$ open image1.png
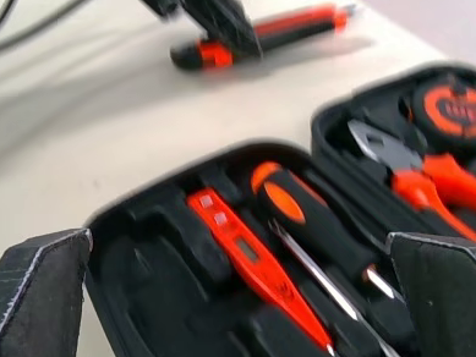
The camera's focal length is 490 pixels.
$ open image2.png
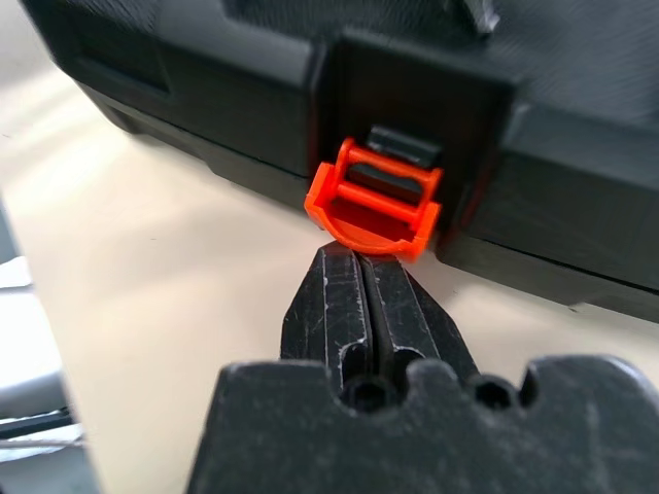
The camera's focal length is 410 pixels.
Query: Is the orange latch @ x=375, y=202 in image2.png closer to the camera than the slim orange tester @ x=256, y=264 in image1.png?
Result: yes
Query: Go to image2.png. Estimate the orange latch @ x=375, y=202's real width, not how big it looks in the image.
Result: 3.0 cm
